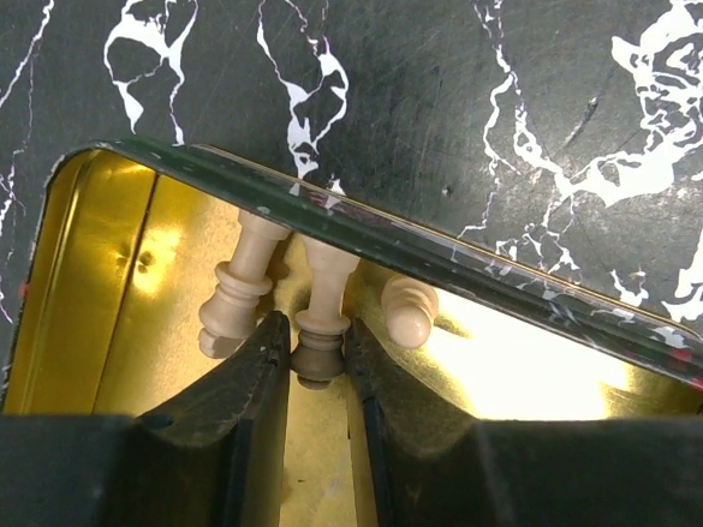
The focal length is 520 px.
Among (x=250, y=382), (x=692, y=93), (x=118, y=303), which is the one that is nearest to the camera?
(x=250, y=382)

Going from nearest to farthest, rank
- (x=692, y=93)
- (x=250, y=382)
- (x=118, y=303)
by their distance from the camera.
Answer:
(x=250, y=382) < (x=692, y=93) < (x=118, y=303)

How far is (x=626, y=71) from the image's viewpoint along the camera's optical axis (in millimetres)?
138

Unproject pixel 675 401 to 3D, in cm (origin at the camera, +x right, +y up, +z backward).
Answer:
(8.9, -3.8, -14.5)

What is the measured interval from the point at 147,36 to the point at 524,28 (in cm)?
10.6

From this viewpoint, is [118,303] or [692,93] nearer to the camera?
[692,93]

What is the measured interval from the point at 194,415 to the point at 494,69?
11.7 centimetres

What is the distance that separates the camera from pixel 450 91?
144 millimetres

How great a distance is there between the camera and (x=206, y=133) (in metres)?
0.15

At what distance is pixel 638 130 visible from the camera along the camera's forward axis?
5.53 inches

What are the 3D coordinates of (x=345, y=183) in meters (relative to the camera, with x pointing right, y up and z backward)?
(-0.002, 0.023, -0.151)

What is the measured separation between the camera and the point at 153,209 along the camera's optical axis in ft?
0.50

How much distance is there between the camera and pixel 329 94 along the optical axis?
0.482ft

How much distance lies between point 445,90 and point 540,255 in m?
0.05

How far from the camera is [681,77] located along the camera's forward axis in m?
0.14

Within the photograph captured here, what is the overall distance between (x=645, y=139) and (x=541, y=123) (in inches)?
1.07

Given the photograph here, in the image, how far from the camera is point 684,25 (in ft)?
0.44

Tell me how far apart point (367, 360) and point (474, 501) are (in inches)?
2.92

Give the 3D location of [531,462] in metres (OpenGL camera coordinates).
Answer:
(0.011, -0.012, -0.032)

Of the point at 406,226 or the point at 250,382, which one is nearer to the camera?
the point at 250,382

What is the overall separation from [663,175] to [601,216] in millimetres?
19

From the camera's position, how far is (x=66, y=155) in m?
0.15
